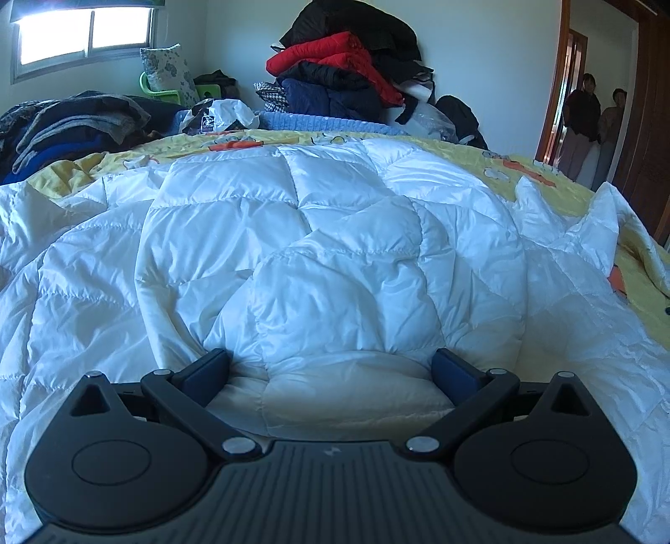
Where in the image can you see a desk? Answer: desk not found
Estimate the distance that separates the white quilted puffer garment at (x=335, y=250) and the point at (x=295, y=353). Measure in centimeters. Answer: about 5.3 centimetres
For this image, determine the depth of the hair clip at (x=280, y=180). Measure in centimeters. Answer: no hair clip in this image
